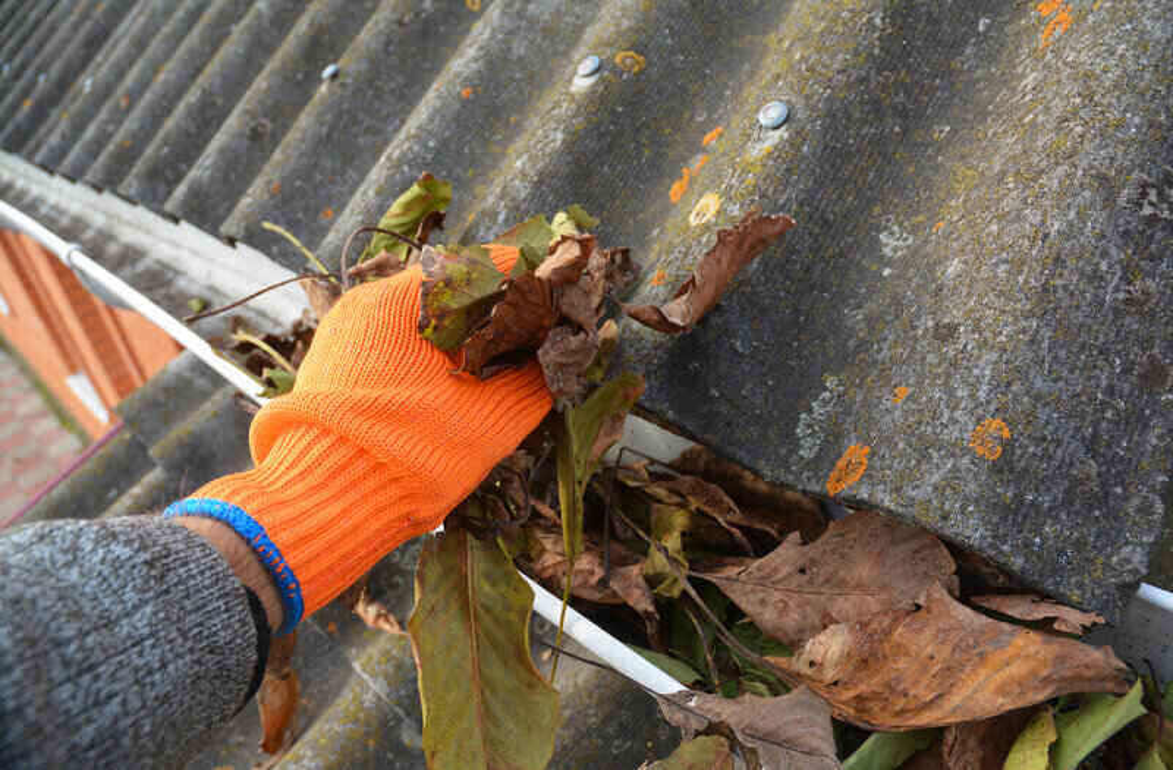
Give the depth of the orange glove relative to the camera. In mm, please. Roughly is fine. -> About 439 mm.
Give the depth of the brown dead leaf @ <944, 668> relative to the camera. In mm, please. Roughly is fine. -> About 413 mm.
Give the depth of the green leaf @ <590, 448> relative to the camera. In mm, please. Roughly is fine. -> About 490 mm.
